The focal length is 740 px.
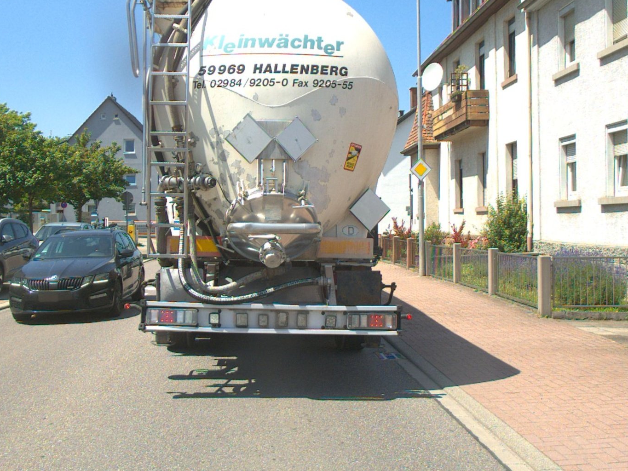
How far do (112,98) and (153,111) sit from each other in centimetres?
6854

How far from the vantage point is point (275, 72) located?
6.54m

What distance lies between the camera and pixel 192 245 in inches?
269

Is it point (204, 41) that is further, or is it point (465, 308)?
point (465, 308)

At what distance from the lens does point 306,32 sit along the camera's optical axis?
6647mm

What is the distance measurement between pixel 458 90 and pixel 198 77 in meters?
18.7

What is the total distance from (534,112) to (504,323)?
410 inches

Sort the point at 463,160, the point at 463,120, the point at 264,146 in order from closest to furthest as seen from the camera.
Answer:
the point at 264,146 < the point at 463,120 < the point at 463,160

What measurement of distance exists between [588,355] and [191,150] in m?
5.10

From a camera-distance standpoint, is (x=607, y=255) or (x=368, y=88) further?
(x=607, y=255)

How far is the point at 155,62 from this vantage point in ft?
21.8

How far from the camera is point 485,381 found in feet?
24.2

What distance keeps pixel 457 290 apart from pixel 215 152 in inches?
373

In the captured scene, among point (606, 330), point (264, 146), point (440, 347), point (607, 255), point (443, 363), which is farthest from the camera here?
point (607, 255)

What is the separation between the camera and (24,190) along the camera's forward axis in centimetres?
2673

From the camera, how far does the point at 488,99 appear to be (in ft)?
77.1

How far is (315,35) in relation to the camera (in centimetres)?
669

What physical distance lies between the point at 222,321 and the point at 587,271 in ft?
26.8

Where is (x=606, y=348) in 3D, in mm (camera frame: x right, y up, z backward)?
(3439, -1264, -8965)

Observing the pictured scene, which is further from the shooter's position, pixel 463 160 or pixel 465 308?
pixel 463 160

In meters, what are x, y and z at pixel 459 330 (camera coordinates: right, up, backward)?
(2.04, -1.27, -10.62)

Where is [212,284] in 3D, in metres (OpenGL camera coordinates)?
(-0.94, -0.43, -6.85)

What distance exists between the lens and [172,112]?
676cm
